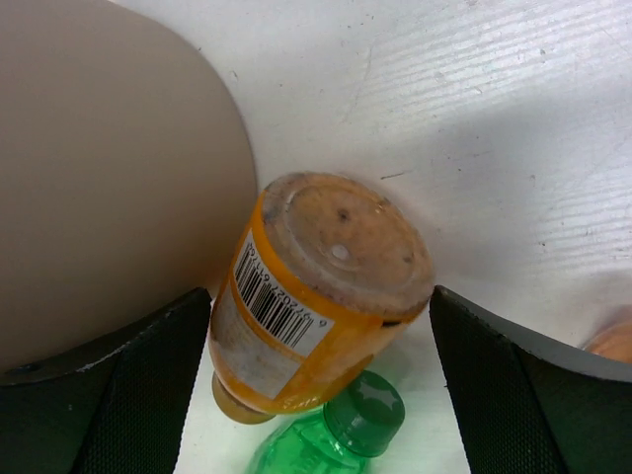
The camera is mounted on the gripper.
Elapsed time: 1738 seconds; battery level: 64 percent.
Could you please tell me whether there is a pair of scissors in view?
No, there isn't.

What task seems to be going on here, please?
Gripping an orange container

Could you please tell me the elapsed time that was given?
The elapsed time given is 1738 seconds.

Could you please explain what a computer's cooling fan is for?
It moves air through the computer to carry heat away from its parts.

If you measured straight from point (477, 184) to the orange bottle at (316, 296) with a ruler, what would you get?
About 84 millimetres, straight-line.

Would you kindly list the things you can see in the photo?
Orange container with a barcode, green bottle, large smooth grey-brown object, dark gripper fingers, partly visible brownish objects, pale surface

